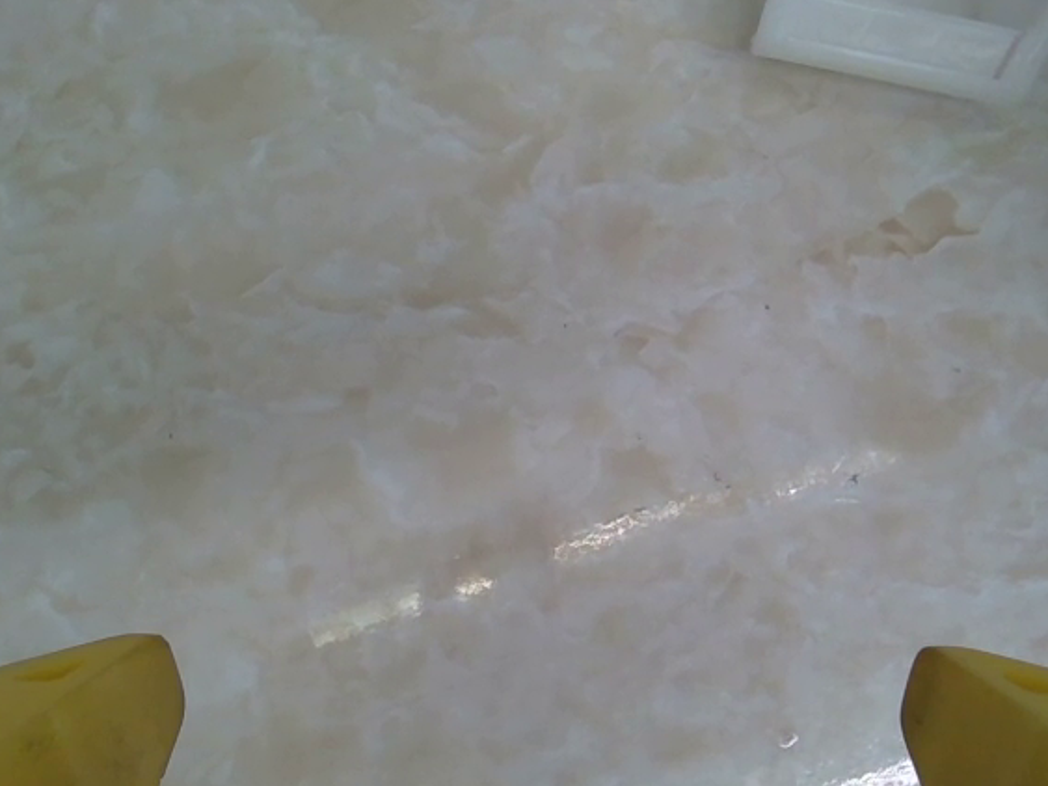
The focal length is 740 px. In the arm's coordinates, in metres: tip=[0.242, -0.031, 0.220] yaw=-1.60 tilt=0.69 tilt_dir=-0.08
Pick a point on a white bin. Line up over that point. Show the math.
White bin: pixel (968, 28)
Where the gripper would land: (519, 614)
Gap right in the picture ≈ 0.183 m
Gap up in the picture ≈ 0.239 m
Picture right, in the arm's axes = (cos(yaw), sin(yaw)) = (cos(-1.60), sin(-1.60)) = (-0.029, -1.000)
Picture up, in the arm's axes = (-sin(yaw), cos(yaw)) = (1.000, -0.029)
Move = gap right × picture right + gap up × picture up = 0.183 × (-0.029, -1.000) + 0.239 × (1.000, -0.029) = (0.234, -0.190) m
Goal = tip + move = (0.242, -0.031) + (0.234, -0.190) = (0.476, -0.221) m
Length of the move = √(0.234² + (-0.190)²) = 0.301 m
Already lined up (within 0.02 m)? 0.301 ≥ 0.02, so no
